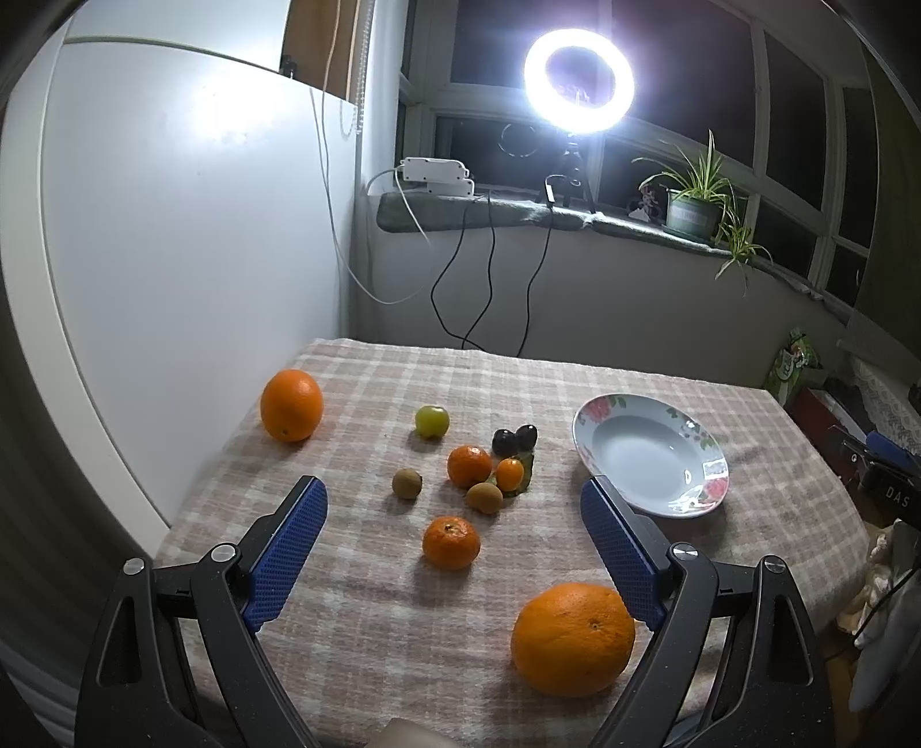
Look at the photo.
Prompt: With scissors working down from the picture's top, which of the green fruit seen at 432,419 or the big orange seen at 572,638 do they reach first?
Response: The green fruit

Prompt: Suppose both were swapped for identical balls at the same spots. Which ball would appear larger, the big orange seen at 572,638 or the green fruit seen at 432,419?
Response: The big orange

Prompt: If the green fruit seen at 432,419 had been mistakenly moved to exactly where the big orange seen at 572,638 is, which way would it need to go back in the image, left or right?
Response: Left

Prompt: Would the camera flash's light be stronger by the time it reached the tangerine seen at 451,542 than at the big orange seen at 572,638?
Response: No

Prompt: If a strip of tape covers one side edge of the picture far enough to hide the big orange seen at 572,638 but not the green fruit seen at 432,419, which edge is it on: right or left?
Response: Right

